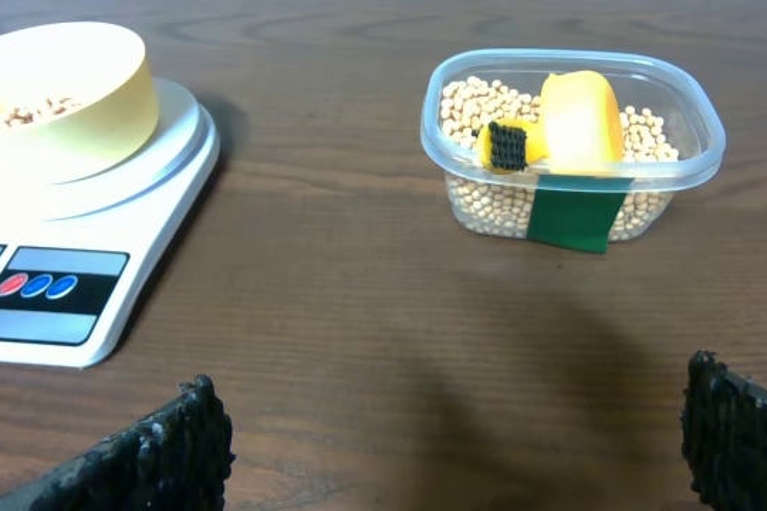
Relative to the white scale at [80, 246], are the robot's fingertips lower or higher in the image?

lower

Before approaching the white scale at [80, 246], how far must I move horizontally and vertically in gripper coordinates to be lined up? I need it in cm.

20.5cm left and 3.2cm down

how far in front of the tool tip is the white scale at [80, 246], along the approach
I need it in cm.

about 16.2cm

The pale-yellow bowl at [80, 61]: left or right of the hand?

left

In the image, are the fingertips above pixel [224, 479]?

yes

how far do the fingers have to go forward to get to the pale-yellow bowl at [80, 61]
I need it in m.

about 0.255m

